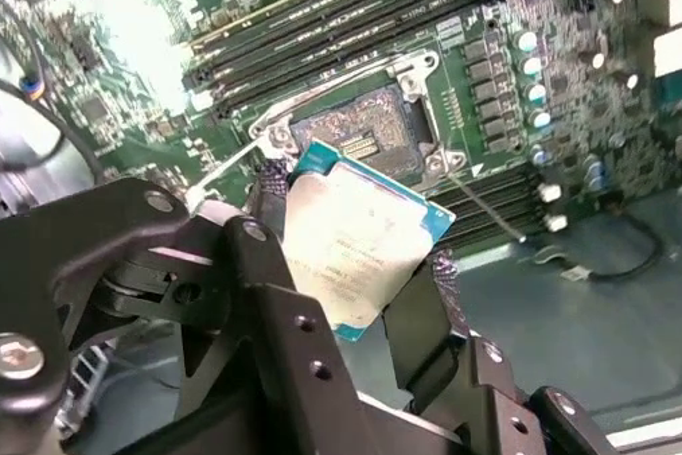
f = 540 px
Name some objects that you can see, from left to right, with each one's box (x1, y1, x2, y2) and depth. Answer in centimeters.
- metal CPU socket: [292, 85, 433, 179], 27.8 cm
- black cable: [534, 206, 666, 283], 26.6 cm

